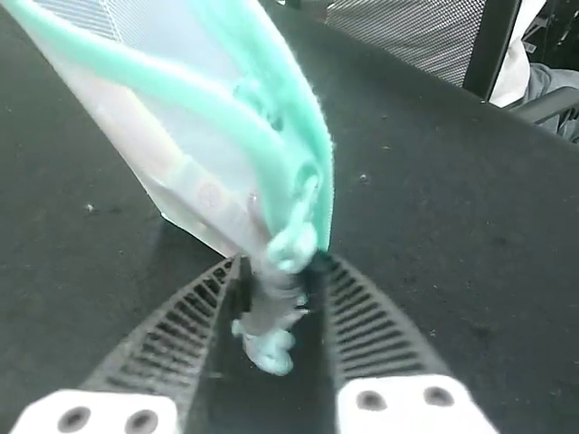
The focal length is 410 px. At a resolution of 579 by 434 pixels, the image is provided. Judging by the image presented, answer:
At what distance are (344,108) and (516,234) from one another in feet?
0.620

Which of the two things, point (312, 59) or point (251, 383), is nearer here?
point (251, 383)

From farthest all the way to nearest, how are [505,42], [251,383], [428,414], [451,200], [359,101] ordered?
[505,42] > [359,101] > [451,200] > [251,383] > [428,414]

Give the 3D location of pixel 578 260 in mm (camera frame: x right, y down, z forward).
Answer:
(212, 36, 297)

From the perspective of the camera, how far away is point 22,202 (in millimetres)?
297

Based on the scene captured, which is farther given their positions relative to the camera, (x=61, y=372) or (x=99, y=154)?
(x=99, y=154)

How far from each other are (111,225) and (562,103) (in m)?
0.725

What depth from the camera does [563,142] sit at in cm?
38.8

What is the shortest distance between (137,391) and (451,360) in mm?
210

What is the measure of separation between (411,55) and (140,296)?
1.900 ft

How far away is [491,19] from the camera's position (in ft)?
1.644

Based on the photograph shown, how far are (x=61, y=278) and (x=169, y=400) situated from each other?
0.704 ft

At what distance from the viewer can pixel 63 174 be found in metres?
0.318

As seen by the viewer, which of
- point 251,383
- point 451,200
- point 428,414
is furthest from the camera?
point 451,200

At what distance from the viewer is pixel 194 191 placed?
15.4 cm

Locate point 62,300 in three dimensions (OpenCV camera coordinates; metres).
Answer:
(-0.134, 0.054, 0.250)

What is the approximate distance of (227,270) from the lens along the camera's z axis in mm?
132

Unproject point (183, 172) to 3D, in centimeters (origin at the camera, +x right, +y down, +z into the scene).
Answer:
(-3.7, -1.4, 15.1)

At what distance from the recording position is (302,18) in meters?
0.526

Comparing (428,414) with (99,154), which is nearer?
(428,414)

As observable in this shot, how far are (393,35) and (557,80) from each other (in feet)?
1.219

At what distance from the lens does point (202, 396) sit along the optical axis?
3.49 inches

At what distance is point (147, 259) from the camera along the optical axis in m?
0.273
